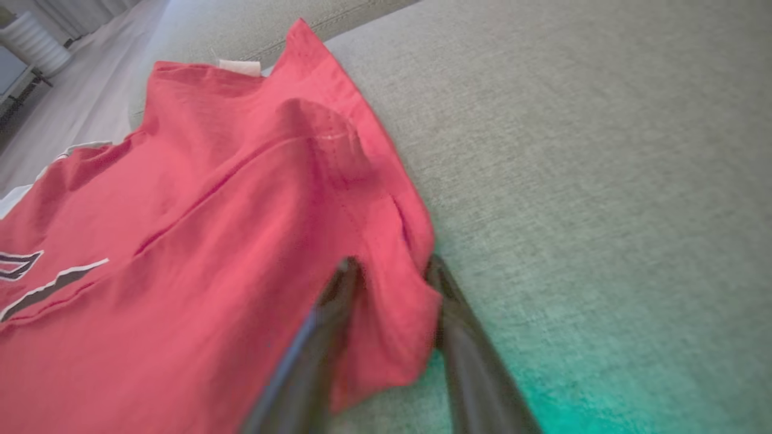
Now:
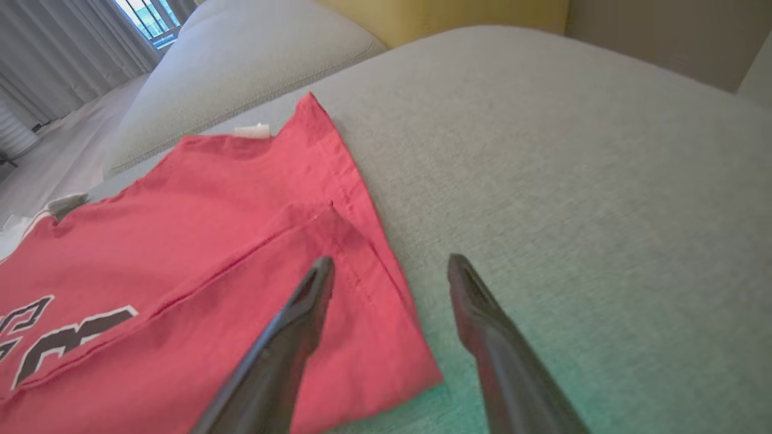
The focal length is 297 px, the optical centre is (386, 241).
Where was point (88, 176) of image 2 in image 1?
[121, 102]
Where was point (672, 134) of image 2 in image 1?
out of view
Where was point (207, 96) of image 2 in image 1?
[255, 15]
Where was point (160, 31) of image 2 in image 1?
out of view
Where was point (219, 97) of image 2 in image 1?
[270, 17]
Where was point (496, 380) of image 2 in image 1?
on the gripper
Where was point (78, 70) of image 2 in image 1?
out of view
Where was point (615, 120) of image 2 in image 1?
out of view
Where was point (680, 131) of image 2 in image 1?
out of view
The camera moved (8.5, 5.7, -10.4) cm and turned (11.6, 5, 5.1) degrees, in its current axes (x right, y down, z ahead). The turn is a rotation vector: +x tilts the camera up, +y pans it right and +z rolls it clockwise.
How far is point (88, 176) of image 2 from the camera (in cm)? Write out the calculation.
Same point in image 1: (121, 102)
Lens distortion: too large to triangulate
Estimated depth ~ 142.8 cm
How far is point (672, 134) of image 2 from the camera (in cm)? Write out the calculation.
Same point in image 1: out of view, so can't triangulate
Estimated depth ~ 16.0 cm
